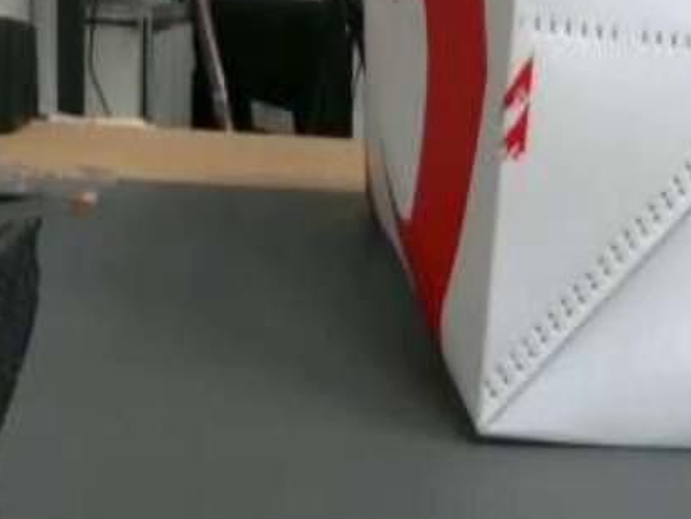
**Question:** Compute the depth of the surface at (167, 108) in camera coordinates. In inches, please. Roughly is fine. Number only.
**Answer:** 87

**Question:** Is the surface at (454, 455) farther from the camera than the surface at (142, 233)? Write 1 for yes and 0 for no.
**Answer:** 0

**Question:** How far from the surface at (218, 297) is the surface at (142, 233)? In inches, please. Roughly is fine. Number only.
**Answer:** 4

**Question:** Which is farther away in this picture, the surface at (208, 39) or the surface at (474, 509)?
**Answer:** surface at (208, 39)

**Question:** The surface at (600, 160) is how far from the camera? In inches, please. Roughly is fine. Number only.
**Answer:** 9

